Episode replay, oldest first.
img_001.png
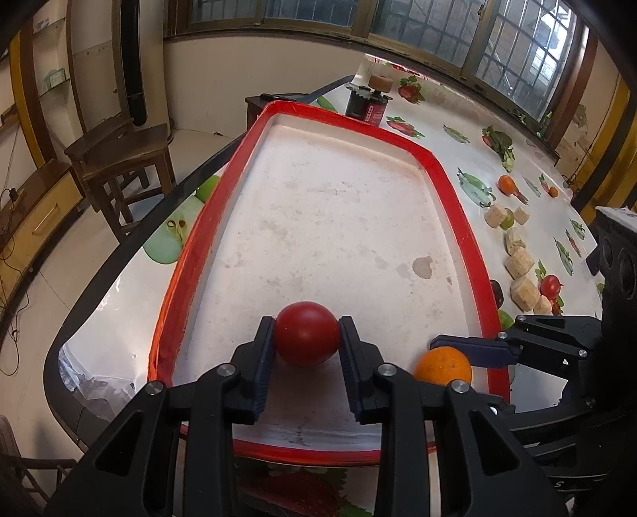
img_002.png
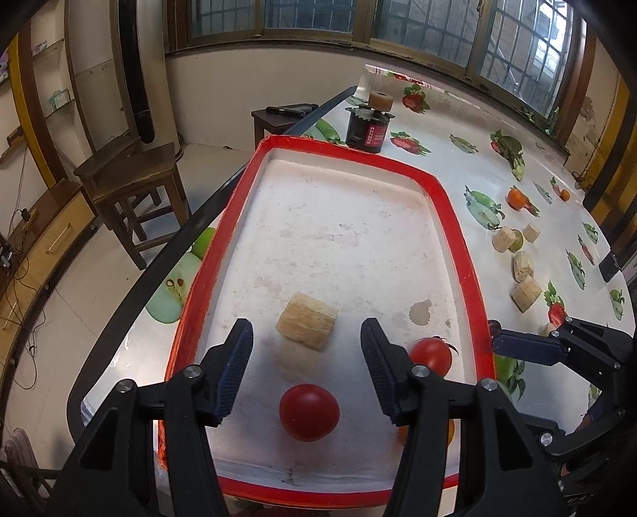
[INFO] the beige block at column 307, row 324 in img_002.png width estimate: 30 millimeters.
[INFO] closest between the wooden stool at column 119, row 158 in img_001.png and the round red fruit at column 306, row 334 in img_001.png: The round red fruit.
